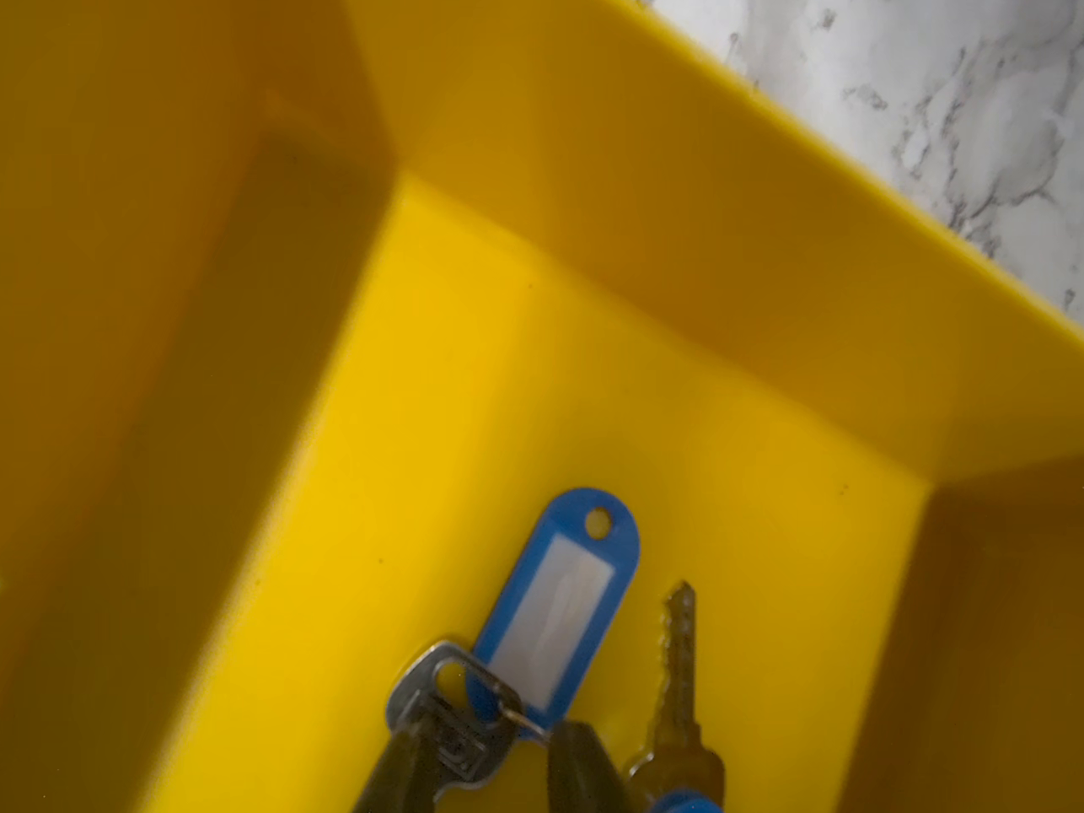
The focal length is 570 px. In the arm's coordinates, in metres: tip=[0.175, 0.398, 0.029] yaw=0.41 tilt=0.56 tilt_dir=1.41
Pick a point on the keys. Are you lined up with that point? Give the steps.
Keys: pixel (471, 752)
Going straight down, the gripper lands at: (460, 730)
Offset right in the image ≈ 0.002 m
Offset up in the image ≈ -0.004 m
Image right, in the arm's axes = (cos(yaw), sin(yaw)) = (cos(0.41), sin(0.41)) = (0.917, 0.399)
Image up, in the arm's axes = (-sin(yaw), cos(yaw)) = (-0.399, 0.917)
Move = offset right * image right + offset up * image up = 0.002 * (0.917, 0.399) + (-0.004) * (-0.399, 0.917) = (0.003, -0.003) m
New position = tip + move = (0.175, 0.398) + (0.003, -0.003) = (0.178, 0.395) m
Length of the move = sqrt(0.003^2 + (-0.003)^2) = 0.004 m
Lined up (within 0.02 m)? 0.004 < 0.02, so yes
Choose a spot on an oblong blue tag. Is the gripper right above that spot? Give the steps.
Oblong blue tag: pixel (556, 614)
Going straight down, the gripper lands at: (460, 730)
Offset right in the image ≈ 0.019 m
Offset up in the image ≈ 0.019 m
Image right, in the arm's axes = (cos(yaw), sin(yaw)) = (cos(0.41), sin(0.41)) = (0.917, 0.399)
Image up, in the arm's axes = (-sin(yaw), cos(yaw)) = (-0.399, 0.917)
Move = offset right * image right + offset up * image up = 0.019 * (0.917, 0.399) + 0.019 * (-0.399, 0.917) = (0.010, 0.025) m
New position = tip + move = (0.175, 0.398) + (0.010, 0.025) = (0.185, 0.423) m
Length of the move = sqrt(0.010^2 + 0.025^2) = 0.027 m
Lined up (within 0.02 m)? 0.027 >= 0.02, so no
